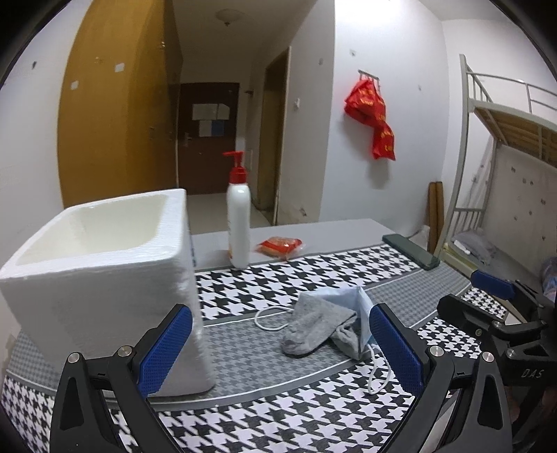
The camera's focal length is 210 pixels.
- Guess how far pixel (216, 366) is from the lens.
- I'd say 20.0 cm.
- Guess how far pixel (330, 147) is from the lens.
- I'd say 128.4 cm.
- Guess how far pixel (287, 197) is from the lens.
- I'd say 200.5 cm.
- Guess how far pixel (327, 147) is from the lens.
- I'd say 129.3 cm.
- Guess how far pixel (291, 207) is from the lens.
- I'd say 193.2 cm.
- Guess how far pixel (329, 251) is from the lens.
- I'd say 45.7 cm.
